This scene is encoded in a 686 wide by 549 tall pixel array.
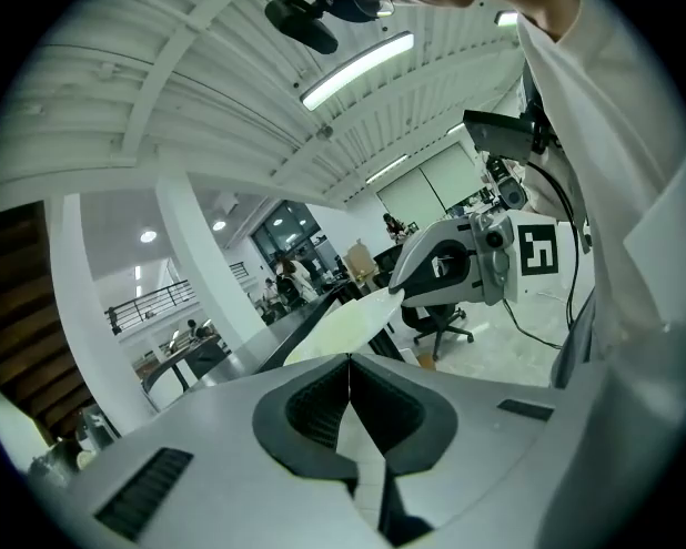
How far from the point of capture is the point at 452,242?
15.7 centimetres

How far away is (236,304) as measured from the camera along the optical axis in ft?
3.17

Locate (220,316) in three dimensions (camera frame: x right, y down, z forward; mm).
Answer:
(-762, 263, 895)

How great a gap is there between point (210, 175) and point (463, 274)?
2008 millimetres

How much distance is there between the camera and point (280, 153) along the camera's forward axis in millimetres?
1860

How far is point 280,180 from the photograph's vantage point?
7.070 ft

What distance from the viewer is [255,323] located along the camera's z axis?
1.01 metres

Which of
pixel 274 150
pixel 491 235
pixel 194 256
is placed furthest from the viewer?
pixel 274 150

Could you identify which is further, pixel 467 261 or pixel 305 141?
pixel 305 141

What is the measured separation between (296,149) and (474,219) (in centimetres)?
259.0

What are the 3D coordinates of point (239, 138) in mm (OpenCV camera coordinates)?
(-1075, -1398, 1269)

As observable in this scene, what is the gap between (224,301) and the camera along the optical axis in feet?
2.99

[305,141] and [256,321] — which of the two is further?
[305,141]

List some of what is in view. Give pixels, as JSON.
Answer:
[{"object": "plate", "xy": [347, 323]}]

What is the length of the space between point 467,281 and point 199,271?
1.24m

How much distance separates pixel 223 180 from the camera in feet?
4.62

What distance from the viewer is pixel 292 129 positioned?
157.2 centimetres

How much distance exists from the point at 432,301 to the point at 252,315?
112.4 cm
